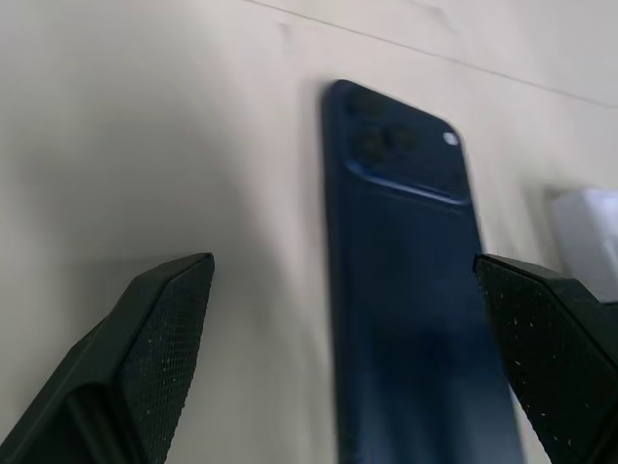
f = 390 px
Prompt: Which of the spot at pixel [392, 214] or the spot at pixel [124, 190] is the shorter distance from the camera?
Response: the spot at pixel [124, 190]

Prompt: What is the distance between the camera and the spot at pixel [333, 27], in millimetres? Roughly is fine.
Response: ~172 millimetres

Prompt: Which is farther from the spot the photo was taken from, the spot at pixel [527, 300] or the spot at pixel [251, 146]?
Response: the spot at pixel [251, 146]

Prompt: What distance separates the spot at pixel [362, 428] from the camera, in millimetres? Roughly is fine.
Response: ~106 millimetres

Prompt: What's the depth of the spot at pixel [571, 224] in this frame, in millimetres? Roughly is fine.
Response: ~203 millimetres

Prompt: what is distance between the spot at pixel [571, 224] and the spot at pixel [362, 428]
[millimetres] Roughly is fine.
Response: ~169 millimetres

